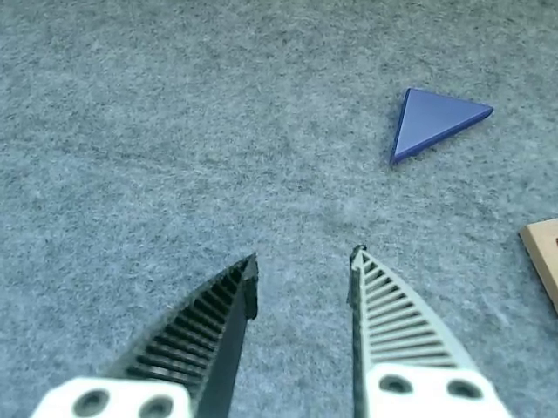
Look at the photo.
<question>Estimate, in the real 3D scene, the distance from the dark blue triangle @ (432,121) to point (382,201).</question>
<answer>~0.05 m</answer>
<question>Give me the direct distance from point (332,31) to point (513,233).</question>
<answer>Close to 0.16 m.</answer>
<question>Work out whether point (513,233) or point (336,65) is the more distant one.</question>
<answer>I think point (336,65).</answer>
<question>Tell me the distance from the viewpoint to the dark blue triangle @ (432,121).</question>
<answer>The camera is 0.21 m from the dark blue triangle @ (432,121).</answer>
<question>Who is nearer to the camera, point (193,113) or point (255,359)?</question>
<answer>It's point (255,359).</answer>
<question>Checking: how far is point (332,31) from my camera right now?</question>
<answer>I'd say 0.26 m.</answer>
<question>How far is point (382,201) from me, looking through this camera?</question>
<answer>0.21 m from the camera.</answer>
